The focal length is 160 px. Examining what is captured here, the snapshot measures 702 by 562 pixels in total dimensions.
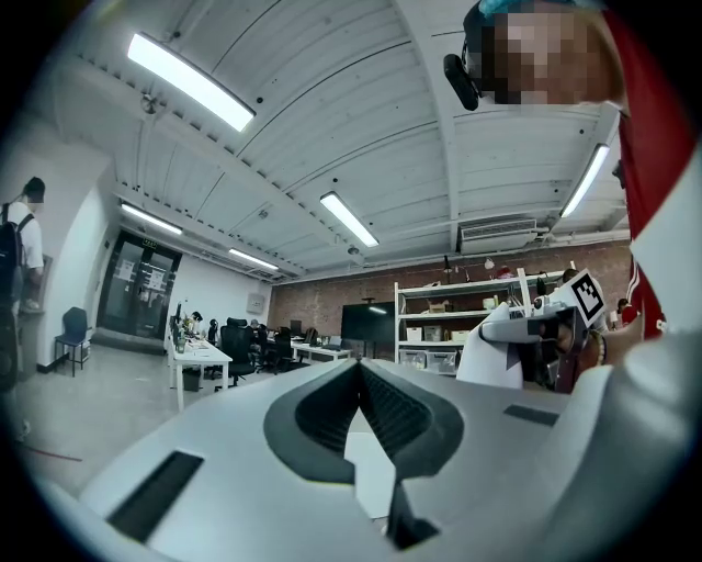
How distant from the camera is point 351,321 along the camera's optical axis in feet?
10.851

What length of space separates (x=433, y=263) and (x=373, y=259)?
1428mm

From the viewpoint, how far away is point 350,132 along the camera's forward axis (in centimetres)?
126.2

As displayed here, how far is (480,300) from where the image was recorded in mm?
2491

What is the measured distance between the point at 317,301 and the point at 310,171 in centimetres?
331.1

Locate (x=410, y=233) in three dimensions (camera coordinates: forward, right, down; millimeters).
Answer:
(2890, 1003, -840)

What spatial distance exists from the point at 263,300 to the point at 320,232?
3828mm

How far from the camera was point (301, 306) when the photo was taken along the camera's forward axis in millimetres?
4655

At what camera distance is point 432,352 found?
6.901 feet

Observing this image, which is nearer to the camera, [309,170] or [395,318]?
[309,170]

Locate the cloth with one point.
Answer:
(369, 472)

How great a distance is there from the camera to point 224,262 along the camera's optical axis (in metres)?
3.987

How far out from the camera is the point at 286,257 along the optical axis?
4.119 meters

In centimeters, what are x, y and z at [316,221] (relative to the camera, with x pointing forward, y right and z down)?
(257.6, -64.2, -94.5)

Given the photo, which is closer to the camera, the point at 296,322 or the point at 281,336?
the point at 281,336

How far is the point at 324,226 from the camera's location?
2.741m

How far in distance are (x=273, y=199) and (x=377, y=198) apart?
1384mm
